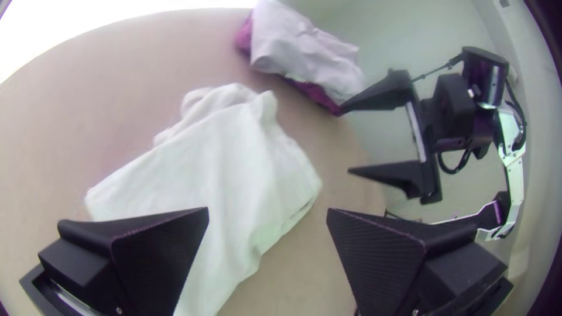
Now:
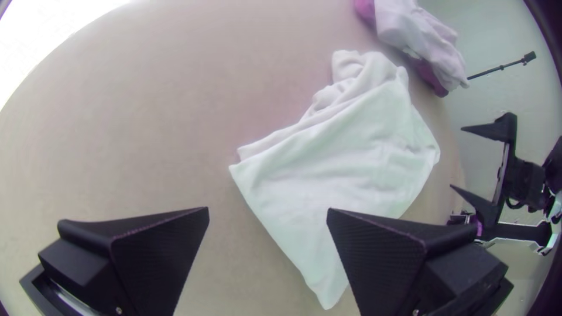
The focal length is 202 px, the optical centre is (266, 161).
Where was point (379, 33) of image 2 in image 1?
[251, 64]
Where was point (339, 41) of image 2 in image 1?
[203, 80]
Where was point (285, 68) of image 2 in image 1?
[136, 117]
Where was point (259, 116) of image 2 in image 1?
[108, 165]
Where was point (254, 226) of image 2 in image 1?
hidden
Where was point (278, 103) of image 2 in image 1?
[125, 152]
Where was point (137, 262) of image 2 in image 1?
on the gripper
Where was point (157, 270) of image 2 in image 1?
on the gripper
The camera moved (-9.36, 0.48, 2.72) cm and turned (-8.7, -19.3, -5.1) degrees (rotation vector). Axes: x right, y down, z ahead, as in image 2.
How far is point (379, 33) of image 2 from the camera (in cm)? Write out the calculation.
Same point in image 1: (251, 64)
Lens distortion: too large to triangulate
Depth by eye ≈ 24.5 cm
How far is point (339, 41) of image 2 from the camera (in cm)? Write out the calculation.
Same point in image 1: (203, 80)
Lens distortion: too large to triangulate
Depth by eye ≈ 23.7 cm
